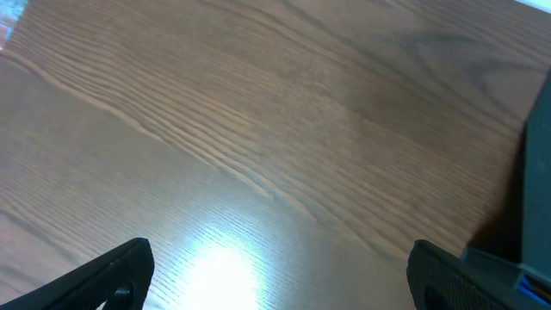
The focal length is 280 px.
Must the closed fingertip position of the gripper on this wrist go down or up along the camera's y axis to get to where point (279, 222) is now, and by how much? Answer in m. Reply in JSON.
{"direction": "down", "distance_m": 0.049}

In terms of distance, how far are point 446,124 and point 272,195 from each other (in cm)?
22.9

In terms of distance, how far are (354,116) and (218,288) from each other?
27.3 cm

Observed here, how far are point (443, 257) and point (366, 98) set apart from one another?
0.297m

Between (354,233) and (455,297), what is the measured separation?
0.905 ft

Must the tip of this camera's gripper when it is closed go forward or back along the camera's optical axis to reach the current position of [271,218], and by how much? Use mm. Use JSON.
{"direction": "forward", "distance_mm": 253}

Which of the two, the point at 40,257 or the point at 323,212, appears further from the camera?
the point at 40,257

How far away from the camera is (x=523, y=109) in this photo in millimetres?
329

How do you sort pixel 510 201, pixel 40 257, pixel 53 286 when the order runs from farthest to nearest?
pixel 40 257 → pixel 510 201 → pixel 53 286

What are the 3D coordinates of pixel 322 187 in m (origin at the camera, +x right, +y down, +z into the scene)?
(0.055, 0.039, 0.345)

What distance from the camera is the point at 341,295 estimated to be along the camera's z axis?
13.06 inches

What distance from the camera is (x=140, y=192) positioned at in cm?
36.9

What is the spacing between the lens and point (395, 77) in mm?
348

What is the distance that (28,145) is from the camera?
0.393 m

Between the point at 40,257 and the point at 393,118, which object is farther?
the point at 40,257

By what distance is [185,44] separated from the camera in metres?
0.381

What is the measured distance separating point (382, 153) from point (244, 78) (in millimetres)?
199

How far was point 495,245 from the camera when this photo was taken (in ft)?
1.047

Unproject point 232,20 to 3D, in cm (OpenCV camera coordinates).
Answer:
(-6.2, -18.3, 37.7)

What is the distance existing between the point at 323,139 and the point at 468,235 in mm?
203

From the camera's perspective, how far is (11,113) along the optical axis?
401 millimetres

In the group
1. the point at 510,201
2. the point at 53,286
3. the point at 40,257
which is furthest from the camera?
the point at 40,257

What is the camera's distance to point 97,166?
379mm

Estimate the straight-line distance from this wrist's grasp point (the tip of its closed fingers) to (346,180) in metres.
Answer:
0.262

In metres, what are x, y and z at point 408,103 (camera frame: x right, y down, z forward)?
(0.161, -0.064, 0.344)

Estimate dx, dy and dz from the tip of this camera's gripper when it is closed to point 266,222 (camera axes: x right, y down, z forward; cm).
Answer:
(-1.3, 5.0, 25.3)

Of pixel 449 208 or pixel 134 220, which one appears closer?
pixel 449 208
